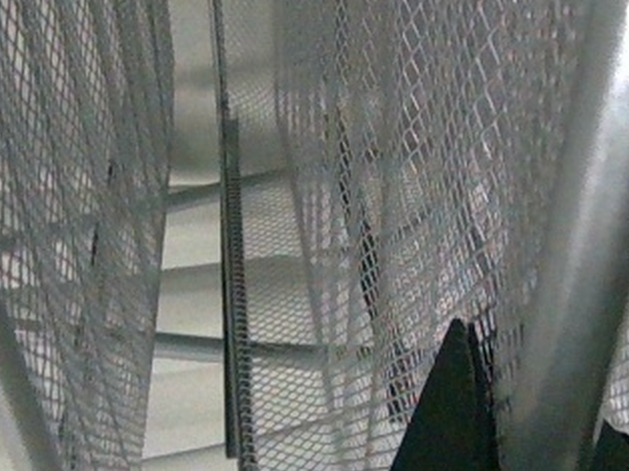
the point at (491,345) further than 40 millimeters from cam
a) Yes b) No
a)
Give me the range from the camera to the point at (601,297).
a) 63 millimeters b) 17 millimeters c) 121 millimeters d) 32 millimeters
a)
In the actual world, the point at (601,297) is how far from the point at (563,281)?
3 millimeters
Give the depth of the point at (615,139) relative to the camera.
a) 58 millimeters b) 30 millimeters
a)
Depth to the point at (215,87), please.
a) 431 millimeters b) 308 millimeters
a)
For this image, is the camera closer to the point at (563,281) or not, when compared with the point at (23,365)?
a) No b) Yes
b)
